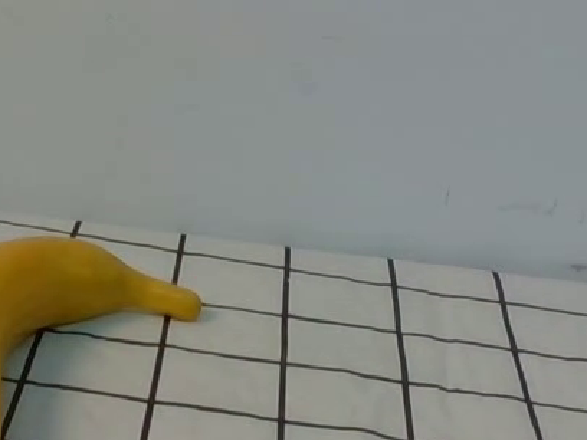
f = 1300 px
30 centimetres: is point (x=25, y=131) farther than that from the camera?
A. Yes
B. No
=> A. Yes
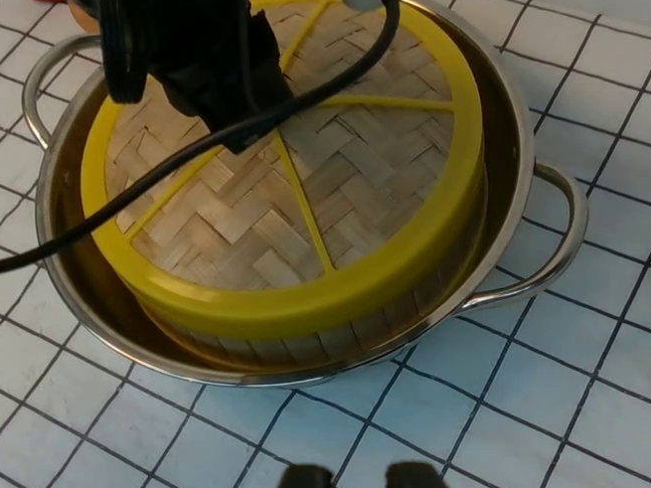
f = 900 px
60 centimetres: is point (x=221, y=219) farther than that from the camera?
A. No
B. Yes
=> A. No
